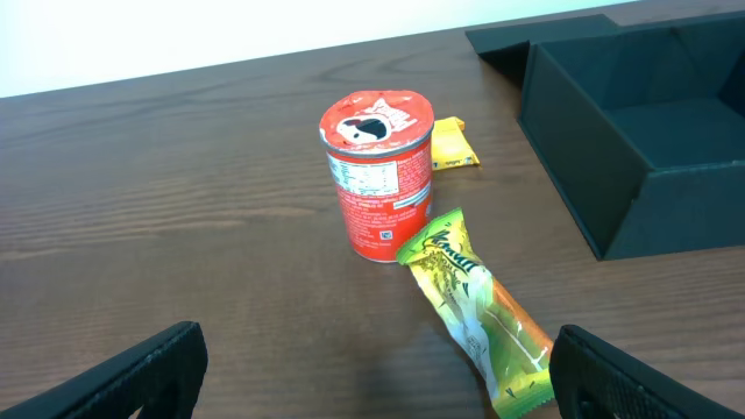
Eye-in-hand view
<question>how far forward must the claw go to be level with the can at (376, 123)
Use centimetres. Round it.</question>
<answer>approx. 15 cm</answer>
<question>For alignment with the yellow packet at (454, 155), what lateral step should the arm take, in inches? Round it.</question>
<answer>3 in to the right</answer>
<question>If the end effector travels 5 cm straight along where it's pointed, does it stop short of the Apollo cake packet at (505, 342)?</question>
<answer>yep</answer>
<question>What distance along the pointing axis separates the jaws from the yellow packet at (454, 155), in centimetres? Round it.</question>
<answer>approx. 25 cm</answer>
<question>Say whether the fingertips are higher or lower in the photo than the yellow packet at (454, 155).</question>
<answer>lower</answer>
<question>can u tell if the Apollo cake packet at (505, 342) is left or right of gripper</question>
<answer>right</answer>
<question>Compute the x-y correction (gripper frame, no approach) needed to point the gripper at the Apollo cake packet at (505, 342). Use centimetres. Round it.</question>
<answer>7 cm to the right; 8 cm down</answer>
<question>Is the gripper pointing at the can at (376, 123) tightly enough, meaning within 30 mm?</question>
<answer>yep</answer>
